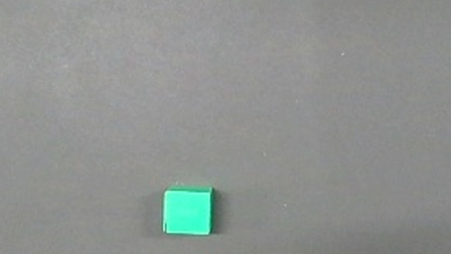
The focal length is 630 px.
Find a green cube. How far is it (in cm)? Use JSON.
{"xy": [188, 203], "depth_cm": 53.2}
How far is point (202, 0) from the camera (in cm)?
51.8
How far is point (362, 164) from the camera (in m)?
0.538
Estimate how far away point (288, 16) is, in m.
0.520
